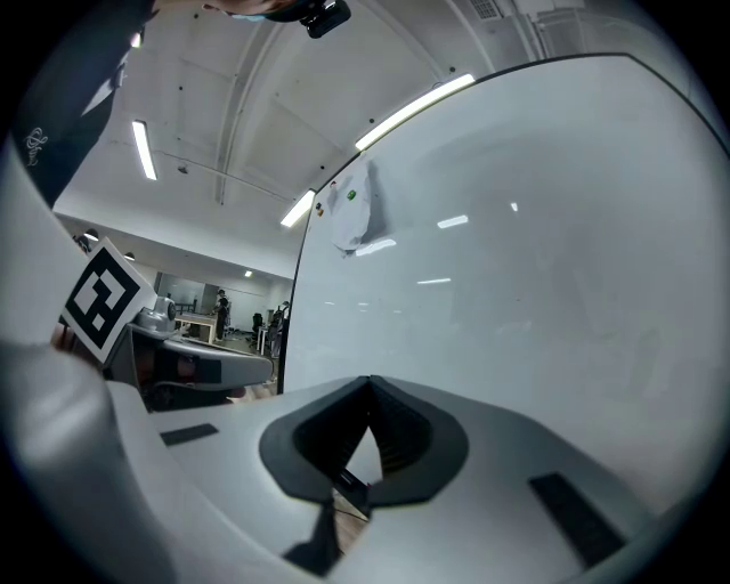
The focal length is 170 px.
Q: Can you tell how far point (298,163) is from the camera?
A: Approximately 7.0 ft.
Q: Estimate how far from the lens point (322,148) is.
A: The depth is 6.3 ft.
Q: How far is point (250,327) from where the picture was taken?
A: Somewhere near 15.8 ft.
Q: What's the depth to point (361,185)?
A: 1.4 ft from the camera.
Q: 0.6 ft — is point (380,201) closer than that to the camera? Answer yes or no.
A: no
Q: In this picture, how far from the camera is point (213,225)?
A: Its depth is about 8.7 ft.
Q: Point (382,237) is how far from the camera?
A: 1.1 ft.
